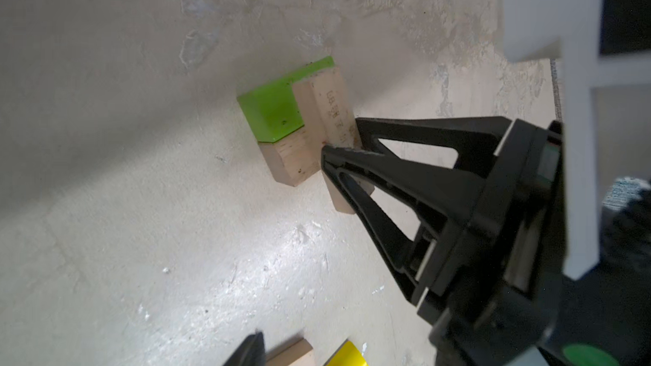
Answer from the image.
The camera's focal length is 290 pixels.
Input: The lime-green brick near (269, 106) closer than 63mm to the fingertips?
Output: no
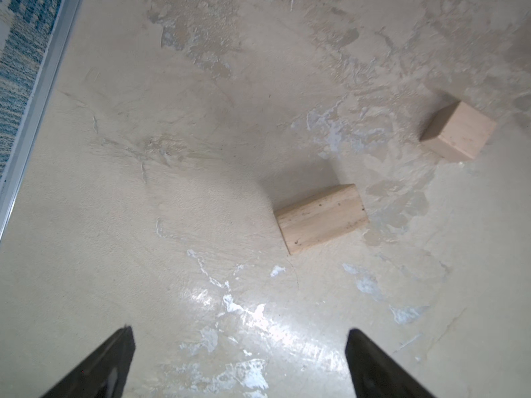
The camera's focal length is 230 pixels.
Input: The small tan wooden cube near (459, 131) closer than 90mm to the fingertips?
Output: no
